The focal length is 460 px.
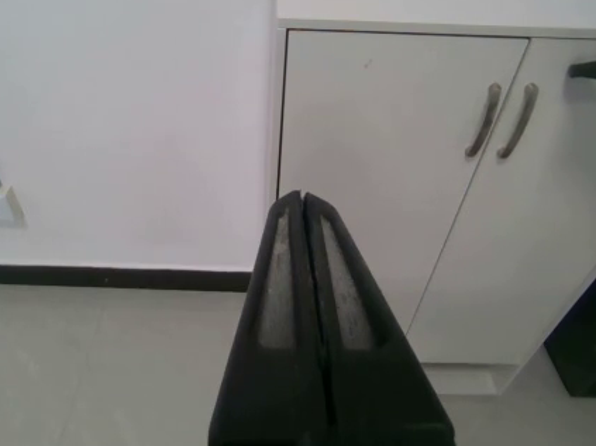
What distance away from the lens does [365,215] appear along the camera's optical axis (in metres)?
0.605

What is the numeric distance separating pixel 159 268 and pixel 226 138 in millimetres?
387

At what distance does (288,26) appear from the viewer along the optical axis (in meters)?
0.424

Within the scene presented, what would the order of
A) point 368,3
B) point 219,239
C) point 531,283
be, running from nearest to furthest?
1. point 368,3
2. point 531,283
3. point 219,239

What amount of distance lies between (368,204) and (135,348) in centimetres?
65.6

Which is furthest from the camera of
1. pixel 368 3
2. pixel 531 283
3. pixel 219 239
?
pixel 219 239

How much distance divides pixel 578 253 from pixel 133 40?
730 mm

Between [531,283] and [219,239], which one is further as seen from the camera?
[219,239]

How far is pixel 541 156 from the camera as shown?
0.563 meters

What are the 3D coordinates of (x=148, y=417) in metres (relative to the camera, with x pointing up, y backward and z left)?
(-0.380, -0.882, 0.292)

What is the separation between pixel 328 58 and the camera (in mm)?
453

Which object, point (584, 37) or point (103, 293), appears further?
point (103, 293)

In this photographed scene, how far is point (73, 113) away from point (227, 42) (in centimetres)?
29.9

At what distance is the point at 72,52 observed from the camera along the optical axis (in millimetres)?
708

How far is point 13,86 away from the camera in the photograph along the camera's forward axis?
29.01 inches

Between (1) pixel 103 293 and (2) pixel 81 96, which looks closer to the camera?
(2) pixel 81 96

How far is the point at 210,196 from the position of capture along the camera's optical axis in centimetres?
91.4

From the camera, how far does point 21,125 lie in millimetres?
786

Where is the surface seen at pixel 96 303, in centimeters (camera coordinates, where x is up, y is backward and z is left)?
(-18.7, -104.6, 47.0)

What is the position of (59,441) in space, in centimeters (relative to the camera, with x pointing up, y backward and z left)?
(-41.2, -83.7, 44.9)

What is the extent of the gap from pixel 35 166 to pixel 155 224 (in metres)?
0.253

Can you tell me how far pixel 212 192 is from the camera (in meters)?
0.908

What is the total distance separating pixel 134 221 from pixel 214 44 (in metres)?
0.422
